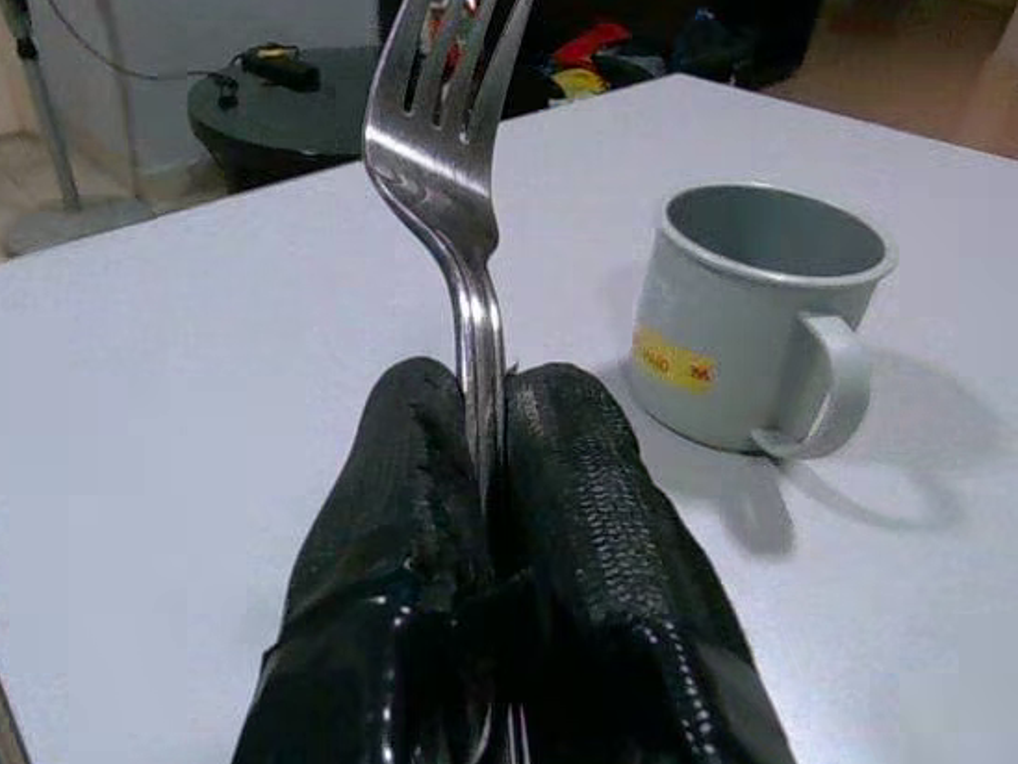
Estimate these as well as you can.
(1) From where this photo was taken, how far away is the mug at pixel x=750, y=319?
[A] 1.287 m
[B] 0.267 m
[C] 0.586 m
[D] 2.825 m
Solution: [B] 0.267 m
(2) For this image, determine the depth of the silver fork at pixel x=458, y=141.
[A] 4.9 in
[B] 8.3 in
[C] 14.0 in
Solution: [A] 4.9 in
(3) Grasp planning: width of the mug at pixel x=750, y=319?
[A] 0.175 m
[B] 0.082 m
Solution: [B] 0.082 m
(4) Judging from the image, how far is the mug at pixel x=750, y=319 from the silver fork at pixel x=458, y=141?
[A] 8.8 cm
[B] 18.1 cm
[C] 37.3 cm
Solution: [B] 18.1 cm
